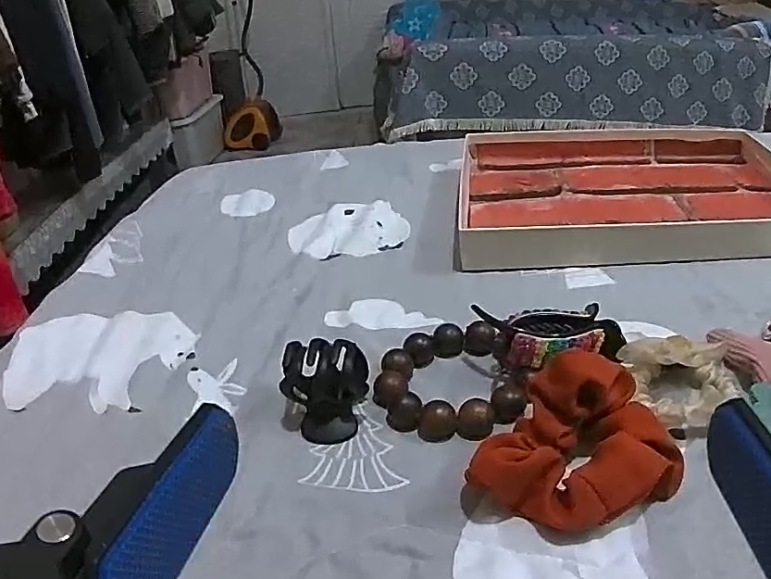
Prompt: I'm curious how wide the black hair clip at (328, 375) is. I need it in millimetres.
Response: 46mm

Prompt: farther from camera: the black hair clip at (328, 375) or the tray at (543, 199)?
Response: the tray

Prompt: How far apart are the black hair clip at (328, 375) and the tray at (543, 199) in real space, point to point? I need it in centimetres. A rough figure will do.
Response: 32cm

